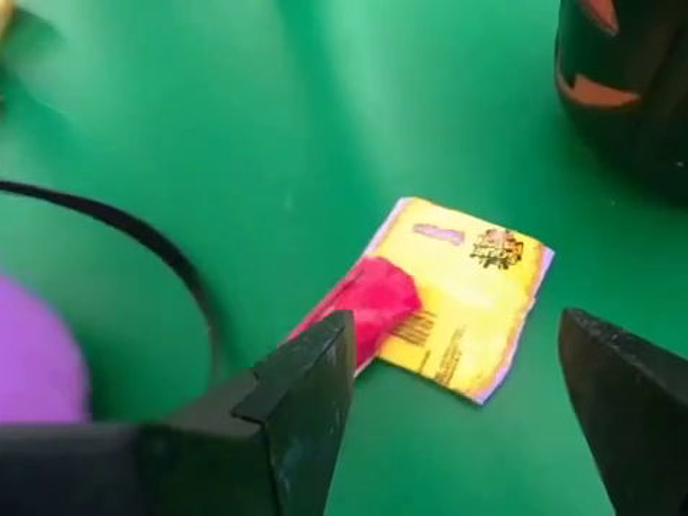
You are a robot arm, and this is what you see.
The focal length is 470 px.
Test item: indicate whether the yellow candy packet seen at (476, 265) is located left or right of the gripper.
Right
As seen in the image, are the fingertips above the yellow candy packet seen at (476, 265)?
No
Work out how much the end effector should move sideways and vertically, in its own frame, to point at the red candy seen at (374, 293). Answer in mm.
Left by 26 mm, down by 24 mm
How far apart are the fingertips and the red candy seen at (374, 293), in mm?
82 mm
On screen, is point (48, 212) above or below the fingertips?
Above
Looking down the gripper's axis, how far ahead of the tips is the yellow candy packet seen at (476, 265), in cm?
10 cm
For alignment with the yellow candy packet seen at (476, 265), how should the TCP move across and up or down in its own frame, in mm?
Right by 18 mm, down by 21 mm
